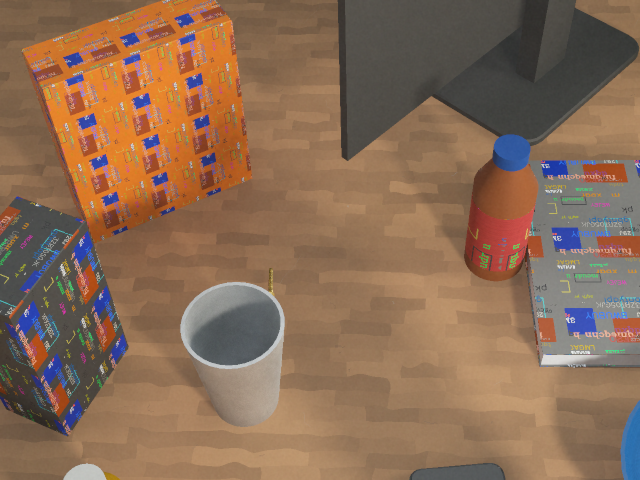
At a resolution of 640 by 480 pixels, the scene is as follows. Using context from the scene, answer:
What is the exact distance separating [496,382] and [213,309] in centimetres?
25.1

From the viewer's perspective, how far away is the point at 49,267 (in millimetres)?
715

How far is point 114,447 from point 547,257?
0.42m

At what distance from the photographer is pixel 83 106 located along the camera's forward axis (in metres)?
0.83

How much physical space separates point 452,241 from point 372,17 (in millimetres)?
241

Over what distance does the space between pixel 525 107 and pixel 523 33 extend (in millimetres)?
77

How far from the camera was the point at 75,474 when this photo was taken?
68.7 centimetres

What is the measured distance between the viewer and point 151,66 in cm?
83.7

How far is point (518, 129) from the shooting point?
1019 mm

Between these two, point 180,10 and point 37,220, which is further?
point 180,10

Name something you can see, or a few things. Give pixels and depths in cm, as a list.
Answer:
- bottle (501, 211): 83.5 cm

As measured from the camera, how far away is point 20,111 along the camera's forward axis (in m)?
1.08

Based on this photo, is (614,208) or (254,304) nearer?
(254,304)

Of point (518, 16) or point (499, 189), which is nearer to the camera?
point (499, 189)

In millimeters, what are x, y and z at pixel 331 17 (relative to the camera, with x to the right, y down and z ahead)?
(14, -262, 1159)

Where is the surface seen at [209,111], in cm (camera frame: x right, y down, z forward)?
(-10.2, -11.8, 90.7)

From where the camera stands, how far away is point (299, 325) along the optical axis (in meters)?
0.89

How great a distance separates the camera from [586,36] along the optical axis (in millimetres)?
1107
